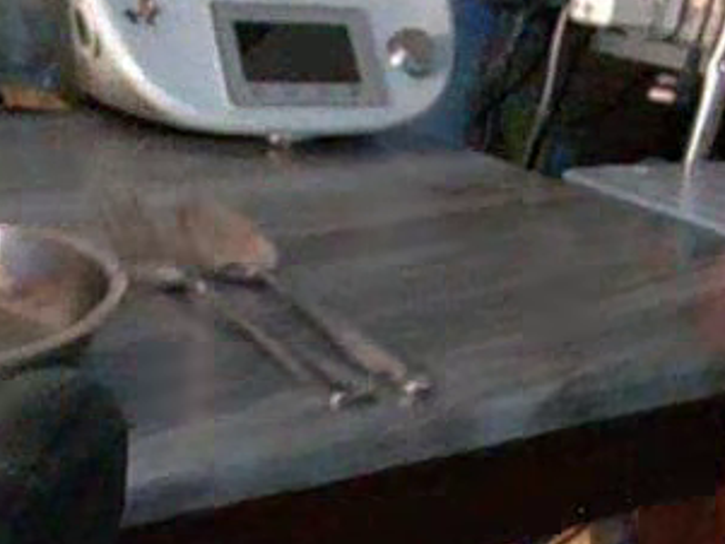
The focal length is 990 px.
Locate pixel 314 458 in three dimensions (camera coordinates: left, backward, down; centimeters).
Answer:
(1.5, -30.4, 5.9)

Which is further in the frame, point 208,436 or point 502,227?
point 502,227

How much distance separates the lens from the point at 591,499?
415 mm

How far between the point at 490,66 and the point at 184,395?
32.82 inches

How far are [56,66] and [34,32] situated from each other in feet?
0.11

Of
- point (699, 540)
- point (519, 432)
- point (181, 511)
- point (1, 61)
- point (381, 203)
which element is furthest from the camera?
point (1, 61)

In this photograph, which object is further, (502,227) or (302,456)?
(502,227)

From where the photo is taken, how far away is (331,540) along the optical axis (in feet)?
1.13

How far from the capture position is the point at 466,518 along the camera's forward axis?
37.4cm

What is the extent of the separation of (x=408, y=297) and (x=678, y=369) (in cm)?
11.9

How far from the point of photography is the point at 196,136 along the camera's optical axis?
733 mm

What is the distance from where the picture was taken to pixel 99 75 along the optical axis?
2.384 ft

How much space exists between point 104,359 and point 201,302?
0.222ft

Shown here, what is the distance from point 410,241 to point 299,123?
0.683 ft

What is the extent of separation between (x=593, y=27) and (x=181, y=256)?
0.62 metres

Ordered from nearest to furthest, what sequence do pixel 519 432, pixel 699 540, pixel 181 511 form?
1. pixel 181 511
2. pixel 519 432
3. pixel 699 540

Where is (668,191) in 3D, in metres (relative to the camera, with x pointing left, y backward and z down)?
(-0.221, -0.714, -0.057)

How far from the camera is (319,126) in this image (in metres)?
0.70

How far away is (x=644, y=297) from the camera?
463mm

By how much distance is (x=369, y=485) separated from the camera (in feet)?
1.09

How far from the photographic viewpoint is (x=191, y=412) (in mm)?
313

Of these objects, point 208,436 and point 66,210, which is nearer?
point 208,436

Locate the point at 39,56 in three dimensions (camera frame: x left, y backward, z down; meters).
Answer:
(0.278, -0.867, -0.183)
